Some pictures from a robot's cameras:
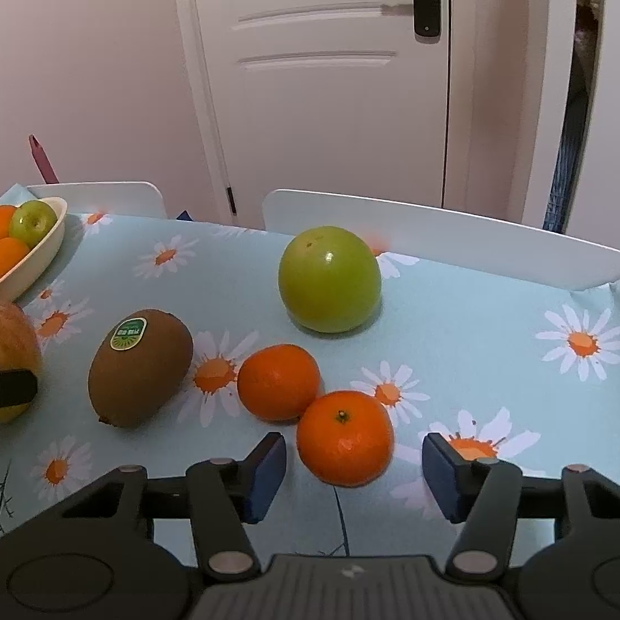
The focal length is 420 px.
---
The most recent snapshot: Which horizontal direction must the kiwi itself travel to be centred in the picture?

Right

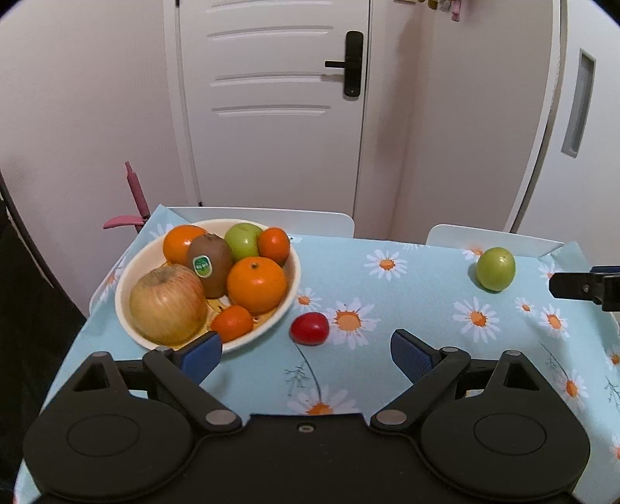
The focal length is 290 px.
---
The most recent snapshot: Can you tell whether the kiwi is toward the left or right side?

Left

